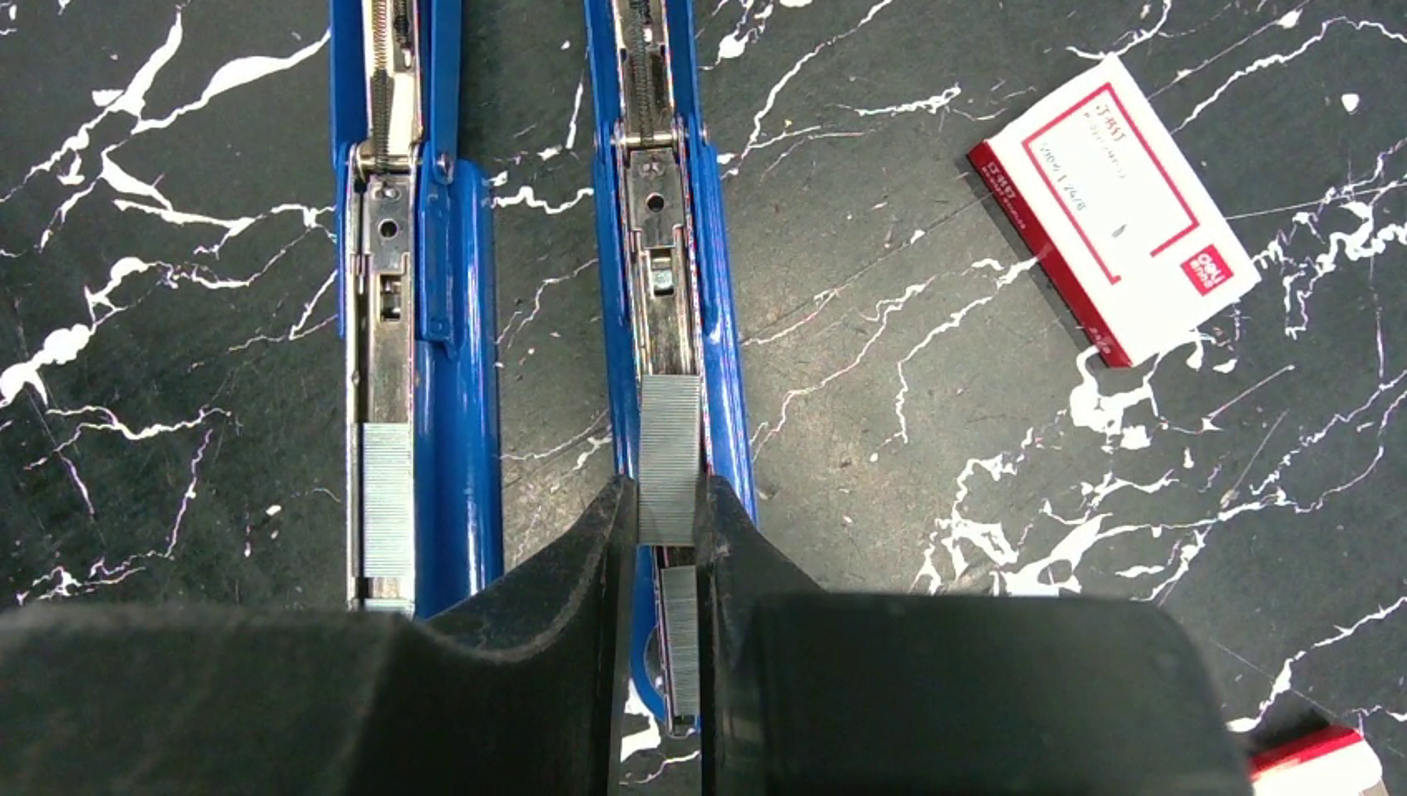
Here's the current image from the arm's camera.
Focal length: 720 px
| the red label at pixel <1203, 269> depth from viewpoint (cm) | 17.7 |
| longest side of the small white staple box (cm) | 6.8 |
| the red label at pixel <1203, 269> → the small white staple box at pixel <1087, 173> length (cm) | 3.8 |
